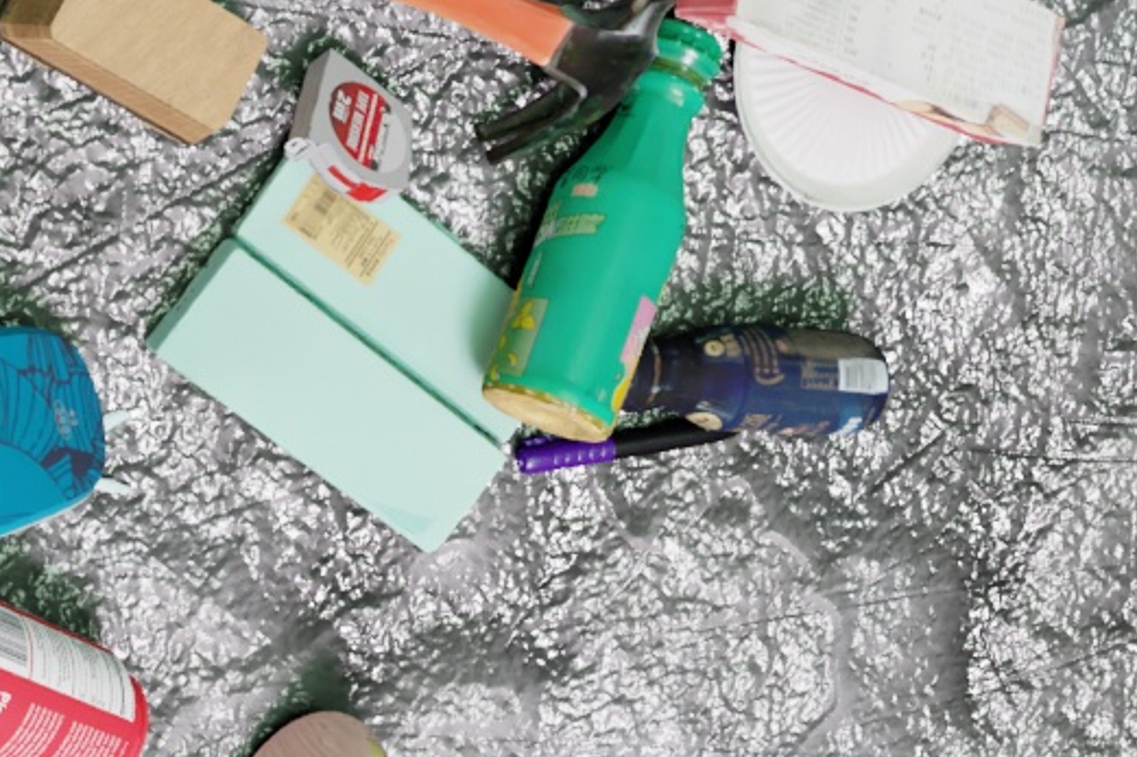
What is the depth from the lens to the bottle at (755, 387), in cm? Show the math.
Edges: (635, 370), (889, 391)
Physical size parallel to the image plane ≈ 13.2 cm
Size in pixels = √((889 - 635)² + (391 - 370)²) = 255 px
Focal length ≈ 2000 px
Distance = focal length · physical size / size in pixels = 2000 · 13.2 / 255 = 103.5 cm
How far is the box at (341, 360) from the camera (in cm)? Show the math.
Edges: (213, 250), (505, 461)
Physical size parallel to the image plane ≈ 17.6 cm
Size in pixels = √((505 - 213)² + (461 - 250)²) = 360 px
Distance = focal length · physical size / size in pixels = 2000 · 17.6 / 360 = 97.8 cm
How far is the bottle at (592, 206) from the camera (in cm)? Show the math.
Edges: (687, 22), (538, 429)
Physical size parallel to the image plane ≈ 21.3 cm
Size in pixels = √((687 - 538)² + (429 - 22)²) = 433 px
Distance = focal length · physical size / size in pixels = 2000 · 21.3 / 433 = 98.4 cm
